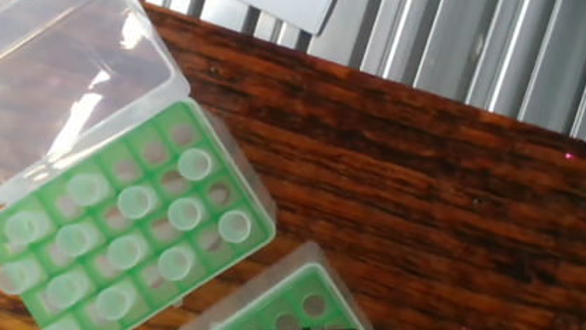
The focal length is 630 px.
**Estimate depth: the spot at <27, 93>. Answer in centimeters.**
Around 36.9 cm.

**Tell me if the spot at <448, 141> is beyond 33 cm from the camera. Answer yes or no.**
yes

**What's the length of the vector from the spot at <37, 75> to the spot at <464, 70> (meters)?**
0.282 m or so.

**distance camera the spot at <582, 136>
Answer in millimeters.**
About 450 mm from the camera.

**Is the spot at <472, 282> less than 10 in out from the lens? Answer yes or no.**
no

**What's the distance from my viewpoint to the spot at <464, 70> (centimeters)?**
Estimated at 45.2 cm.

